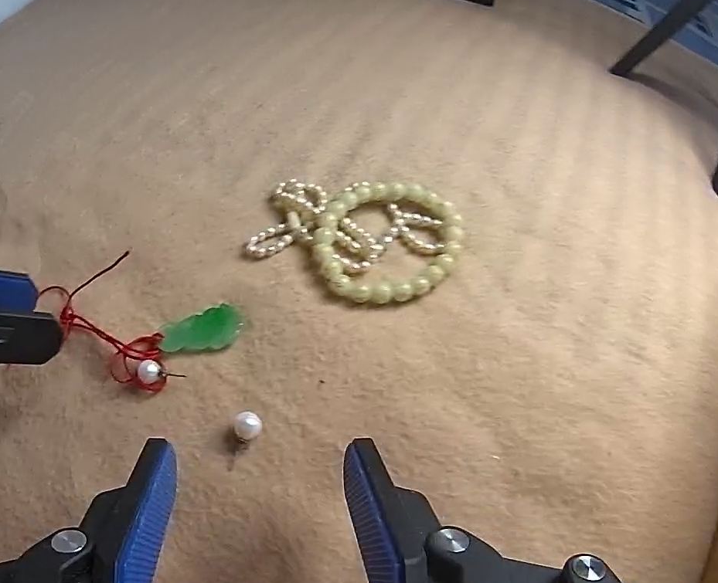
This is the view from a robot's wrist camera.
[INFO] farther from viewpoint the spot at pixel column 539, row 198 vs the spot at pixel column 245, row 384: The spot at pixel column 539, row 198
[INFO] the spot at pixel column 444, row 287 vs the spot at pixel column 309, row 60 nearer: The spot at pixel column 444, row 287
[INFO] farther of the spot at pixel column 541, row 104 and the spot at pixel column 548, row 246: The spot at pixel column 541, row 104
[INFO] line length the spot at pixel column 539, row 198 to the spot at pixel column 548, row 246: 3 cm
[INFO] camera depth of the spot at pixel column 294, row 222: 19 cm
